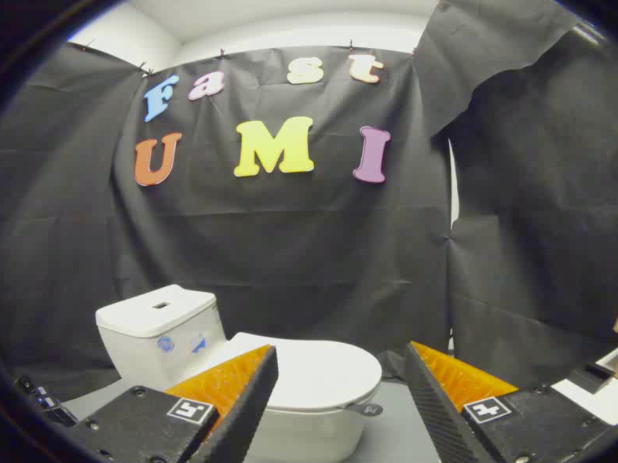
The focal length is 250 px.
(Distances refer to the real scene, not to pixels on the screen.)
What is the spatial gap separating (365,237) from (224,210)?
70.5cm

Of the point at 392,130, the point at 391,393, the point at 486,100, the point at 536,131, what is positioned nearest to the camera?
the point at 536,131

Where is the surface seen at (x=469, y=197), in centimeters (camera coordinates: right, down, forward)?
(61.7, -16.5, 83.8)

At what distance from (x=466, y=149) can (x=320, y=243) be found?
0.804m

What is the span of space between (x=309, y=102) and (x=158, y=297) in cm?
119.9

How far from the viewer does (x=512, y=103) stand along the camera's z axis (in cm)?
48.1

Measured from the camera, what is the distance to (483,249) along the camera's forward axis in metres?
0.752

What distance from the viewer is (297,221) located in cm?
118.6

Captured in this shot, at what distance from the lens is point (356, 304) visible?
1169mm

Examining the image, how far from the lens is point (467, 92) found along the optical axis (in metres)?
0.658

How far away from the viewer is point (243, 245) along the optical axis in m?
1.211

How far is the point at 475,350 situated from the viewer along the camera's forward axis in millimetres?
703

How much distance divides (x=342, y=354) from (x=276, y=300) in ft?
2.148

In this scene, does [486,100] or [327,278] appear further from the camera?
[327,278]

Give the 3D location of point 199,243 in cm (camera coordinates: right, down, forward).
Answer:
(-58.0, 6.4, 123.9)

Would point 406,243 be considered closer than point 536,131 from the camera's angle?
No

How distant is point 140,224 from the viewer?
4.048 ft

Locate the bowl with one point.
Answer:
(305, 434)
